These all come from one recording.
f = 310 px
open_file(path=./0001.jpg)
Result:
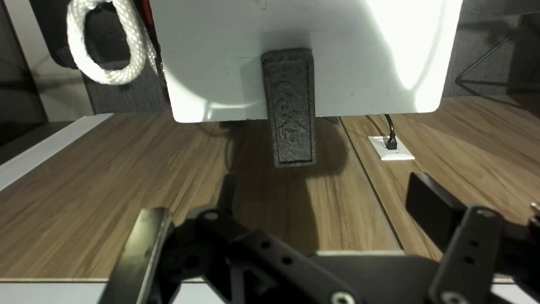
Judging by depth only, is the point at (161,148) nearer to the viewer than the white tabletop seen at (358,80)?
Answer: No
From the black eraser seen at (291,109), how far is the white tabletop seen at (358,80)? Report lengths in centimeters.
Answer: Approximately 8.0 cm
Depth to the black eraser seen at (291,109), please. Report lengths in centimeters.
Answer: Approximately 30.7 cm
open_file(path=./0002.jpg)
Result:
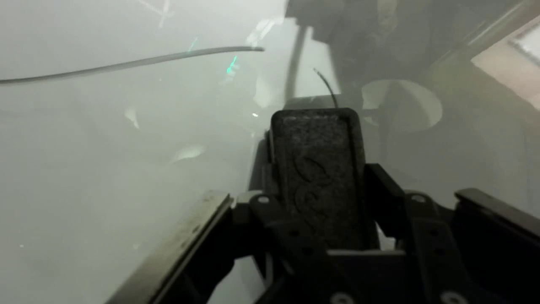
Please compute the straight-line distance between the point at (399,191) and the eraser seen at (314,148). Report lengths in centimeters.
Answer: Approximately 4.8 cm
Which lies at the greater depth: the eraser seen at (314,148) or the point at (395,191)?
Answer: The eraser seen at (314,148)
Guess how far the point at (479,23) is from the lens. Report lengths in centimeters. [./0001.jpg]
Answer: Approximately 108.0 cm
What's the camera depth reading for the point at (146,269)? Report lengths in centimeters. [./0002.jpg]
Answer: Approximately 8.6 cm
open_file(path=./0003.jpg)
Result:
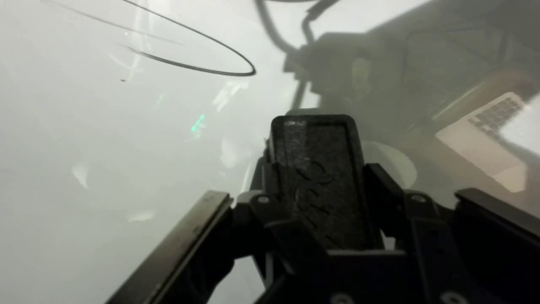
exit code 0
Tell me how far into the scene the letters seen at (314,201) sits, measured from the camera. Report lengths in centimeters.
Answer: Approximately 15.0 cm
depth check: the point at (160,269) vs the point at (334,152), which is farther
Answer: The point at (334,152)
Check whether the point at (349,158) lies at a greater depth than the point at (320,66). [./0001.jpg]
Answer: Yes
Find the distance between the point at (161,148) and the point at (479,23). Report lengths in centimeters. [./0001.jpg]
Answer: Approximately 116.4 cm
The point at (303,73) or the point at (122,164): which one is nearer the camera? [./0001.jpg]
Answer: The point at (303,73)
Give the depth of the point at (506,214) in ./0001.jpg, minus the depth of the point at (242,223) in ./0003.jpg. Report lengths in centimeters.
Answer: 44.5 cm
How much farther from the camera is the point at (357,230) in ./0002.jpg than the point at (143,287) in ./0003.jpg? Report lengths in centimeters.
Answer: 7.0 cm
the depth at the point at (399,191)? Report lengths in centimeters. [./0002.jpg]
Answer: Approximately 13.4 cm
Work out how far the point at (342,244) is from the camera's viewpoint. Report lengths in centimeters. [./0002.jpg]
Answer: Approximately 14.6 cm
